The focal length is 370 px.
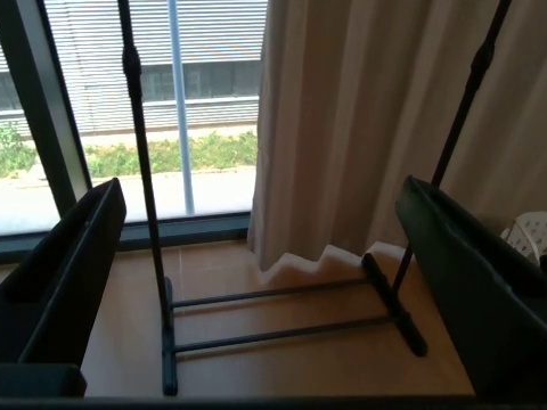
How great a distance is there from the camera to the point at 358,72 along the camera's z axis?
1102mm

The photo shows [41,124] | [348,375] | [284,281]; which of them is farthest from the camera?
[284,281]

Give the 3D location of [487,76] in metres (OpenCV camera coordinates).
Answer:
(0.651, -0.394, 1.214)

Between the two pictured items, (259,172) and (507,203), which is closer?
(259,172)

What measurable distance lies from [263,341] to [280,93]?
79.2cm

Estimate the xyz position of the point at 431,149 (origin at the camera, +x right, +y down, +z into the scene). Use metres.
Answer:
(0.519, -0.184, 1.297)

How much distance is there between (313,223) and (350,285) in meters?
0.31

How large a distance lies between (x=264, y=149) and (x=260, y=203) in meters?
0.18

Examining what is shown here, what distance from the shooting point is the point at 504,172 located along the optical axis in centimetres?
140.6

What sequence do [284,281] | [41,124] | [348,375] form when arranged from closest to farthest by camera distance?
[41,124] → [348,375] → [284,281]

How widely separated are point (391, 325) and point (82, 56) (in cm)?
136.0

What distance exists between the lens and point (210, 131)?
4.301 ft

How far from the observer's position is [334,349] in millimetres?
1260

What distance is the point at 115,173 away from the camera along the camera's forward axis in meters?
1.32

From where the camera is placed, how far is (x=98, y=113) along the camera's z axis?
1.20m

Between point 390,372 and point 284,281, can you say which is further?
point 284,281

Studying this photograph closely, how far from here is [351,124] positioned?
1.19 metres

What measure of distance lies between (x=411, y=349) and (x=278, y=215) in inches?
24.37

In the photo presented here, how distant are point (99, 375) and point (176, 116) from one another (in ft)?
2.86

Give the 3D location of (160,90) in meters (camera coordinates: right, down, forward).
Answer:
(-0.374, -0.377, 1.201)

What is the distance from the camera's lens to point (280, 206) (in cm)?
124.5

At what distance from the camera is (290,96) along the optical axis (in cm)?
109.0

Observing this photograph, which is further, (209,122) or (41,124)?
(209,122)
